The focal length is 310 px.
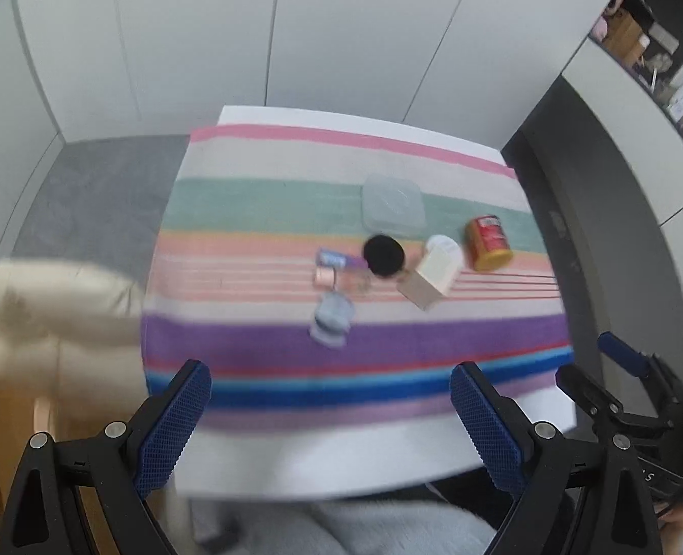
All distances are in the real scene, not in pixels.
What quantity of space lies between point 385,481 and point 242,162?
0.42m

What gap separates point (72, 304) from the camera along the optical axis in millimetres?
215

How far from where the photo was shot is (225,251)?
1.089 feet

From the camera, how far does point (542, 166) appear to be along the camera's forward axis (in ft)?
4.65

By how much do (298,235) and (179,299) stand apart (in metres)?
0.15

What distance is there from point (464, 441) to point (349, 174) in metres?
0.38

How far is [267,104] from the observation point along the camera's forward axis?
878 mm

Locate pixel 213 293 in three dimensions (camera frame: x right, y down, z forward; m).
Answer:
(-0.134, 0.016, 0.310)

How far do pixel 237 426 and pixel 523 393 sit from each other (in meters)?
0.35

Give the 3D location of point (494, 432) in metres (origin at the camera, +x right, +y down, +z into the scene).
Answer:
(0.045, 0.044, 0.075)

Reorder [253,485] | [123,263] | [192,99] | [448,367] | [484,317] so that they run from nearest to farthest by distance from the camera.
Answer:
[253,485]
[448,367]
[484,317]
[123,263]
[192,99]

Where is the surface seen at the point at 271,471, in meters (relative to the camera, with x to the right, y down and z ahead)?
(-0.065, 0.186, 0.253)

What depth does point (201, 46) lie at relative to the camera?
25.27 inches

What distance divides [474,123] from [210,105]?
35.84 inches

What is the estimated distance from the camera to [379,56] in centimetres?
72.9

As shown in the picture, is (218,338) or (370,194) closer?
(218,338)

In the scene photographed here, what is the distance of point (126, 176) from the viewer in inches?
32.50

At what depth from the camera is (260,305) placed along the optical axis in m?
0.32

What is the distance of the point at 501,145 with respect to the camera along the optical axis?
40.47 inches

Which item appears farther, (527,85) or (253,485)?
(527,85)

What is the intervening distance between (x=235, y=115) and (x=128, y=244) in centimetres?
56.9

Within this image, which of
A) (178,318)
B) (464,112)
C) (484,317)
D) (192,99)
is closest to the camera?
(178,318)

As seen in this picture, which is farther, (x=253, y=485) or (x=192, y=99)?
(x=192, y=99)
